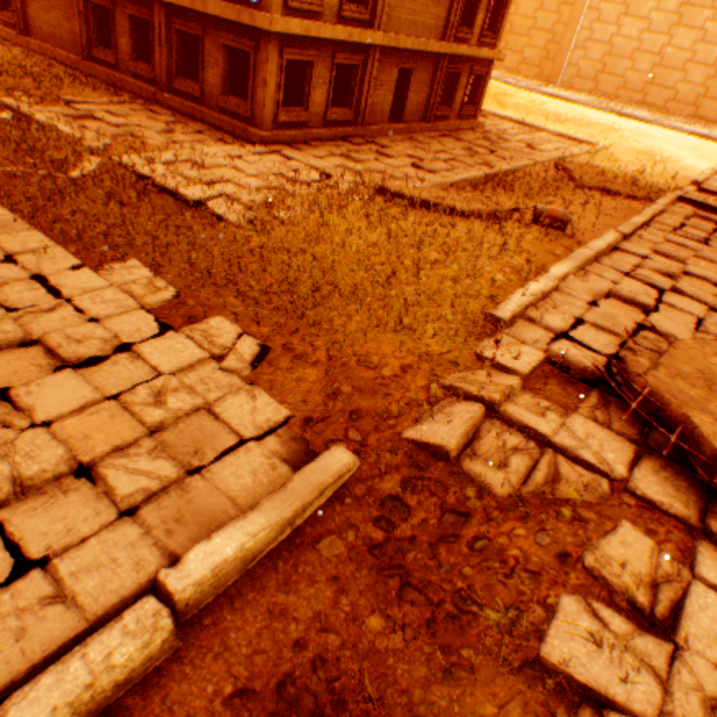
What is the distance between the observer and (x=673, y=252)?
1334cm

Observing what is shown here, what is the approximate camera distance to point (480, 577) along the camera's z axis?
5058 mm

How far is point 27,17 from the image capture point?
75.0 feet

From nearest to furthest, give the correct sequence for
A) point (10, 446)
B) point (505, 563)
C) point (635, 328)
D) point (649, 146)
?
point (505, 563)
point (10, 446)
point (635, 328)
point (649, 146)

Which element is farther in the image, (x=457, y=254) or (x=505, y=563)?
(x=457, y=254)

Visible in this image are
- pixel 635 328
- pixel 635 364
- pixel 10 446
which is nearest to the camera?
pixel 10 446

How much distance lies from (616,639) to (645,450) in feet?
9.99

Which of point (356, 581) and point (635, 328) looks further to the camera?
point (635, 328)

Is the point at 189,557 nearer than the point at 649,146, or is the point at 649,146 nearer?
the point at 189,557

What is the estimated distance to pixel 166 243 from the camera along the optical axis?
1041 centimetres

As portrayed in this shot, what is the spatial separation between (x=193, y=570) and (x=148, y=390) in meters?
2.75

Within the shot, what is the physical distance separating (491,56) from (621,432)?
78.9 ft

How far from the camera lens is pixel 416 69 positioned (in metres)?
21.7

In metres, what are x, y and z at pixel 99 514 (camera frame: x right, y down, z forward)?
(-2.57, 1.56, 5.11)

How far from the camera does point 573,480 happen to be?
5918 millimetres

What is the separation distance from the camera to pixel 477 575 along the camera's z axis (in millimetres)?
5086

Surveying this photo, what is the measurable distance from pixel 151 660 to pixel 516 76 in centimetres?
5496

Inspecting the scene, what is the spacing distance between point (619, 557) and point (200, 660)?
3.95 metres

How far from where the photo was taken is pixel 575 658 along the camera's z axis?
4077 millimetres

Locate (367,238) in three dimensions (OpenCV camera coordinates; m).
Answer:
(0.17, -2.32, 10.29)

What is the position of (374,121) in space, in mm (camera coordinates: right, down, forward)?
(609, -9354, 21132)

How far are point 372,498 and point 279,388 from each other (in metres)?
2.17

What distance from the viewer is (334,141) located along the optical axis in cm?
1921
